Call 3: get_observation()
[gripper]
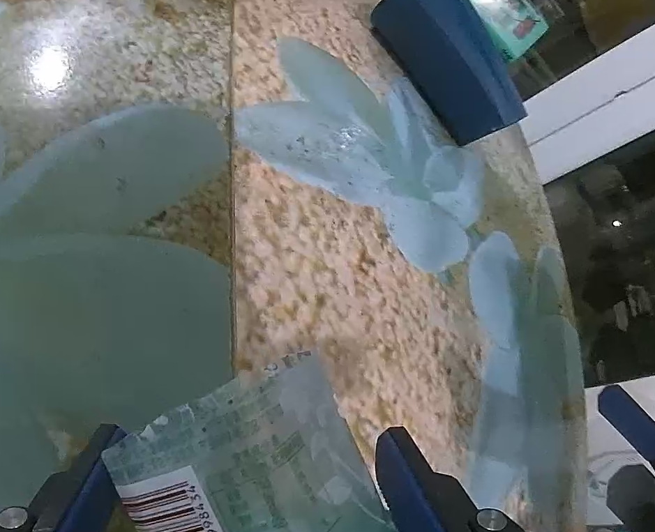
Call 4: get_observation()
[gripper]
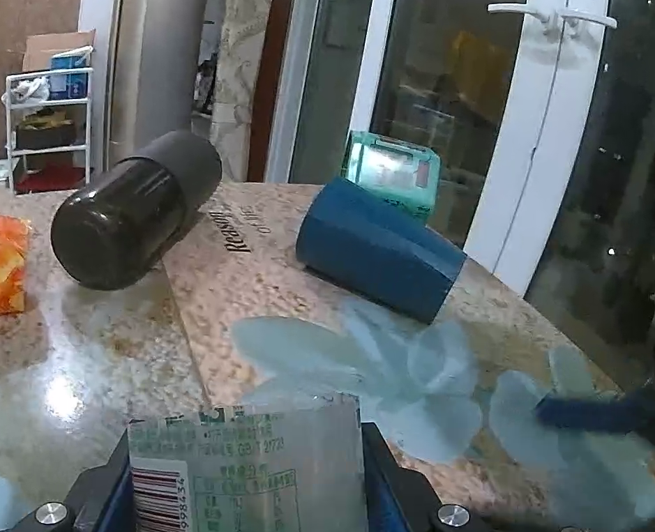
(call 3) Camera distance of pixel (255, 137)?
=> 17.9 cm
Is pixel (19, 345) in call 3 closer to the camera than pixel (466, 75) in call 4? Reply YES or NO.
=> YES
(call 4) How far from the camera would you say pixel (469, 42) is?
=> 88.4 cm
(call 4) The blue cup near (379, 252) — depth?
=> 29.9 cm
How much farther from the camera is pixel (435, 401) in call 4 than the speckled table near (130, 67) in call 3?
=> 8.4 cm
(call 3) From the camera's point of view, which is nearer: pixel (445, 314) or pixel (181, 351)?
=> pixel (181, 351)
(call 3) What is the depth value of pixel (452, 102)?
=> 27.1 cm
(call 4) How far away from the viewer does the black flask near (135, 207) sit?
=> 25.5 cm
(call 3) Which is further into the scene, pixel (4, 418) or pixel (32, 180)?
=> pixel (32, 180)
